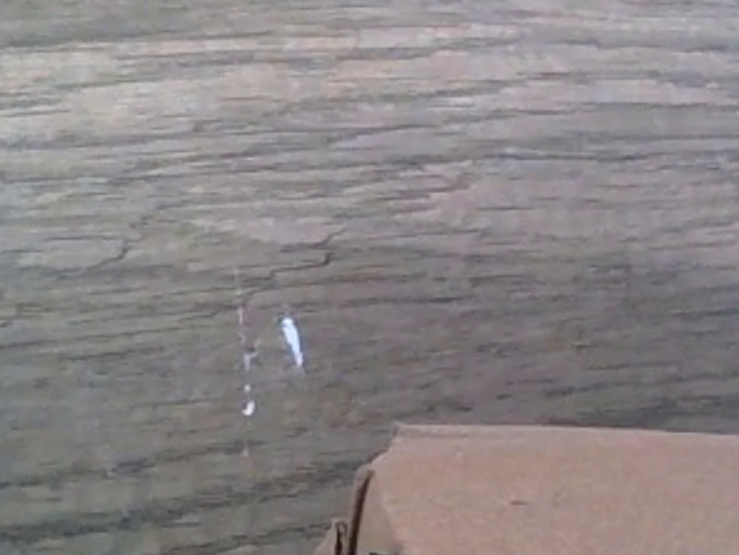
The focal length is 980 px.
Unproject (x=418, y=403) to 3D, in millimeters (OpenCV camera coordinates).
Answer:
(11, 27, 214)

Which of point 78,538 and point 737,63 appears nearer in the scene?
point 78,538

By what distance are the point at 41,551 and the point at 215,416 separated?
0.140 feet

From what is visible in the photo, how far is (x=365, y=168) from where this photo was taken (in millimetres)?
232

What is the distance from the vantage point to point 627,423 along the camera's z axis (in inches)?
8.57

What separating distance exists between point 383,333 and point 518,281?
34mm

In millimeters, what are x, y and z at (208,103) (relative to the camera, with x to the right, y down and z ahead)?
(-38, -41, 233)

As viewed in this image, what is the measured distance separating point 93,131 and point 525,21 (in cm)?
11.2

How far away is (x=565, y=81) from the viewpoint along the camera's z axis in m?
0.247

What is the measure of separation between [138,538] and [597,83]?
154 mm

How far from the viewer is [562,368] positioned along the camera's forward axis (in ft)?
0.723

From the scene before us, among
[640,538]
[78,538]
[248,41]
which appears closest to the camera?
[640,538]

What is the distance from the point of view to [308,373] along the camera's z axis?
8.39 inches

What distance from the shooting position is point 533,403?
21.7 centimetres

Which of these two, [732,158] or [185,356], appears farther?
[732,158]

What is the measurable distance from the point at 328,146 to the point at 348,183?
1.1 centimetres

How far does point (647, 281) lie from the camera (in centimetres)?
23.0

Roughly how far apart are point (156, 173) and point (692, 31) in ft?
0.475

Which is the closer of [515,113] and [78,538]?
[78,538]

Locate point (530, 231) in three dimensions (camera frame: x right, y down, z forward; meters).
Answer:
(0.038, -0.011, 0.231)

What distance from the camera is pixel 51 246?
8.53 inches

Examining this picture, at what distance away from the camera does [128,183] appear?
0.224 meters

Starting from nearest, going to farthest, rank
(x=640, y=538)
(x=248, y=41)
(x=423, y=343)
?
(x=640, y=538) < (x=423, y=343) < (x=248, y=41)
